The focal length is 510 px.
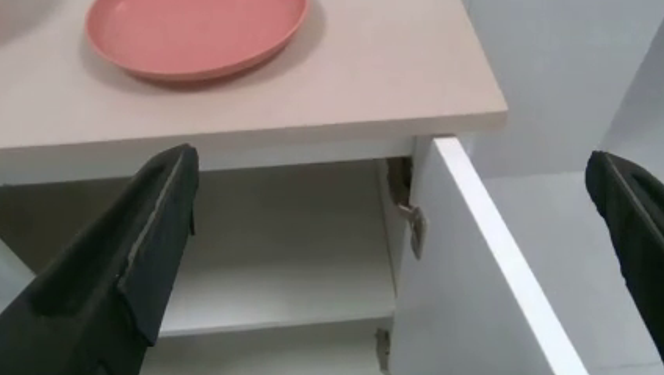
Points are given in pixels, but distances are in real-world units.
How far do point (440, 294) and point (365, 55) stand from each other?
0.658ft

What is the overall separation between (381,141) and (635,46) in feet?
2.882

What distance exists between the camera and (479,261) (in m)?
0.319

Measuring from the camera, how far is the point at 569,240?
113.1 centimetres

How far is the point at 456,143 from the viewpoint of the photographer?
1.160 feet

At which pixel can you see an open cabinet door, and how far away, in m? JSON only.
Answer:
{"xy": [517, 303], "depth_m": 0.278}

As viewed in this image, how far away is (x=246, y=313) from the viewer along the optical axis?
25.19 inches

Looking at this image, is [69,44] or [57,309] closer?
[57,309]

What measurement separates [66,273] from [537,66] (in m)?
1.071

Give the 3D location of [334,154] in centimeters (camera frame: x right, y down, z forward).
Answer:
(0.2, -2.5, 38.5)

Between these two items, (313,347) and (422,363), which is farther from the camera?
(313,347)

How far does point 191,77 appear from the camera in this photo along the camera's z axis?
0.352 meters

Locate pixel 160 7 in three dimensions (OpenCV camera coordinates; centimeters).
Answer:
(-13.9, -14.7, 42.1)

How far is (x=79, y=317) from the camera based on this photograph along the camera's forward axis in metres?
0.076

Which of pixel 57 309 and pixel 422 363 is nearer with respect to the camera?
pixel 57 309

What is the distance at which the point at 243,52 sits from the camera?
0.386 m

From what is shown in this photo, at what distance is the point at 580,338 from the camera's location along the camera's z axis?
1010mm

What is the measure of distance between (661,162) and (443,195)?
121.0 centimetres
